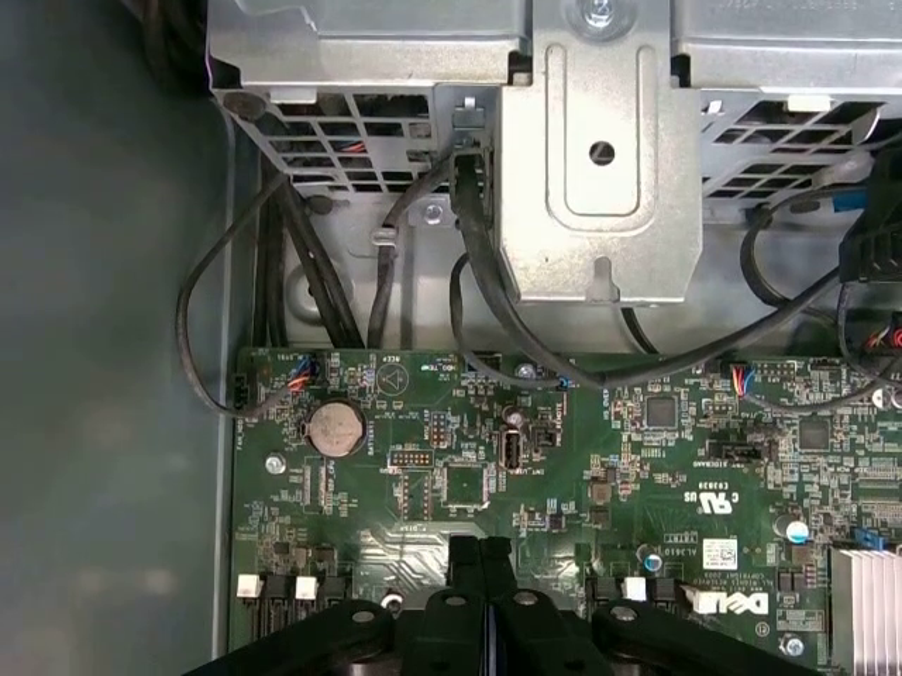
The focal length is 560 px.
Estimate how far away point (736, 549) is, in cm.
20.8
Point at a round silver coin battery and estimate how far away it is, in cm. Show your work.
Location: (336, 427)
Opposite edges: (333, 400), (340, 456)
Size in the image = sqrt((340 - 333)**2 + (456 - 400)**2) = 56 px
True size ~ 2.1 cm
Depth = focal length * true size / size in the image = 560 * 2.1 / 56 = 21.0 cm
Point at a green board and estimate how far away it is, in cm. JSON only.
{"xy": [465, 478], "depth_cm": 21.1}
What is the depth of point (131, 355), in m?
0.150
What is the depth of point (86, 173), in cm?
13.0
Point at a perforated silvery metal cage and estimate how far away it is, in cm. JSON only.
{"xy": [598, 155], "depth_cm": 13.4}
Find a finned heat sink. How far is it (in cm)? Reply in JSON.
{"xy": [864, 602], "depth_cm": 19.7}
